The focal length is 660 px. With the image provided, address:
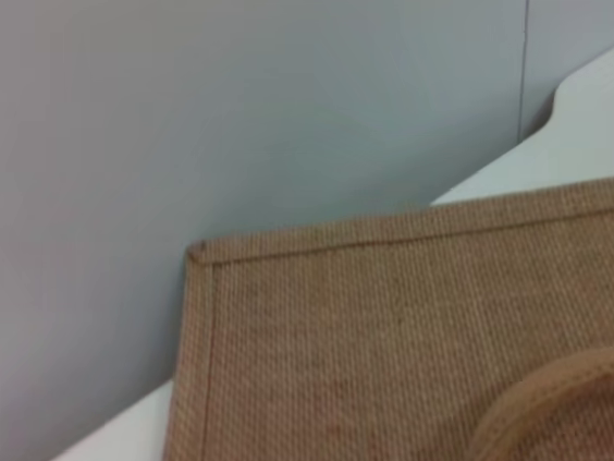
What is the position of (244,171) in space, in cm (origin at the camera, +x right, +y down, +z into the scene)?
(-2.7, -2.6, 28.7)

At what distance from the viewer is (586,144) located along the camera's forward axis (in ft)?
1.197

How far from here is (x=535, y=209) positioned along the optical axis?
285 mm

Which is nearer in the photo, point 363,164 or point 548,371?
point 548,371

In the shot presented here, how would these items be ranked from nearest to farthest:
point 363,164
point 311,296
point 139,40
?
point 139,40 < point 311,296 < point 363,164

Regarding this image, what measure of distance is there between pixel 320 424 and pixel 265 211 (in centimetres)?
10.7

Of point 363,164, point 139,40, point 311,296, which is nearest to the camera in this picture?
point 139,40

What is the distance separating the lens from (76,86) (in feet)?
0.739

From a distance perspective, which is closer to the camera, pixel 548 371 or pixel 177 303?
pixel 548 371

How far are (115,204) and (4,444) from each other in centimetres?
11.2

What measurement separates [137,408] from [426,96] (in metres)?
0.204

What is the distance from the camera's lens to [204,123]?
0.263 m

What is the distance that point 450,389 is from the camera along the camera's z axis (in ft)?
0.774

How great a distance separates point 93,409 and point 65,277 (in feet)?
0.237

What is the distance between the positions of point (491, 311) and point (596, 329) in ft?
0.120

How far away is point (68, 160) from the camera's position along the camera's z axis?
23.5 centimetres

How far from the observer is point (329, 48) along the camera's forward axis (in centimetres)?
28.6

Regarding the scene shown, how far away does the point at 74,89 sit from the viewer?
225 millimetres

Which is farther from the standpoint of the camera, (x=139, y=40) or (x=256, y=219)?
(x=256, y=219)

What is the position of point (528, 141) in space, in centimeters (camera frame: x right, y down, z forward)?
(12.4, -5.0, 37.4)

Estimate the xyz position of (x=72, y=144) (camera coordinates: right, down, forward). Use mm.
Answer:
(-82, -30, 234)

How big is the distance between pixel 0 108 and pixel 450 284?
174 millimetres

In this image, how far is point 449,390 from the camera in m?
0.236
